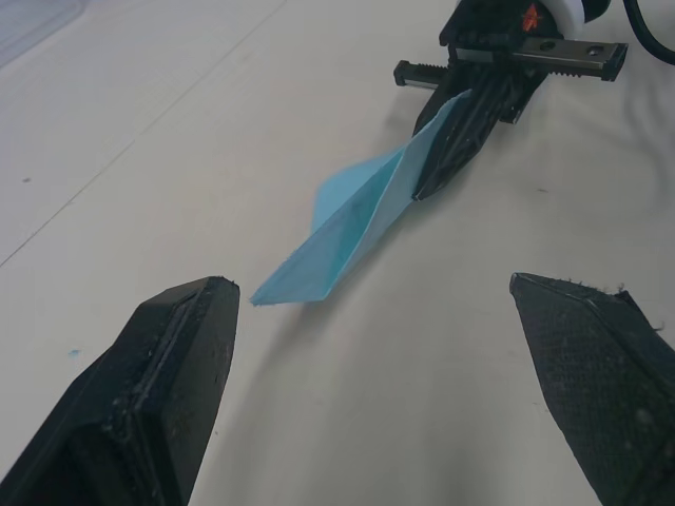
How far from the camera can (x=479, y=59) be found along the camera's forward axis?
0.681ft

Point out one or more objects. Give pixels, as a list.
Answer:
- airplane (347,227)

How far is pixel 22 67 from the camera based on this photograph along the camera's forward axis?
0.440 m

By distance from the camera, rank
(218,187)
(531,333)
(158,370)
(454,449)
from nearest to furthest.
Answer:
1. (158,370)
2. (531,333)
3. (454,449)
4. (218,187)

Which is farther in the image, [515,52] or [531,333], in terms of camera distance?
[515,52]

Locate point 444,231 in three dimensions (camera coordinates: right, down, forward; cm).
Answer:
(5.6, -1.1, 21.7)

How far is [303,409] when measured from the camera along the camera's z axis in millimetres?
179

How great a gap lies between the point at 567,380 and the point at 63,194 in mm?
332

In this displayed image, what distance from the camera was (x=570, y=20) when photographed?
20.4 centimetres

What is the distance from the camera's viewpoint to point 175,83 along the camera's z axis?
0.361 meters

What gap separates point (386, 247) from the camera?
0.716ft

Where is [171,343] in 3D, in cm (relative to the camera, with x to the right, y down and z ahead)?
(-2.6, 1.4, 6.5)

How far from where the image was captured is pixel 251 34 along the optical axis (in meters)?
0.388

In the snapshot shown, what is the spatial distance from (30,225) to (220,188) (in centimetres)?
13.8

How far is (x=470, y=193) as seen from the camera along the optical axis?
0.229 m

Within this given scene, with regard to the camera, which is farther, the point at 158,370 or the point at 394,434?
the point at 394,434

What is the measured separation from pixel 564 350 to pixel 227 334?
0.070 m
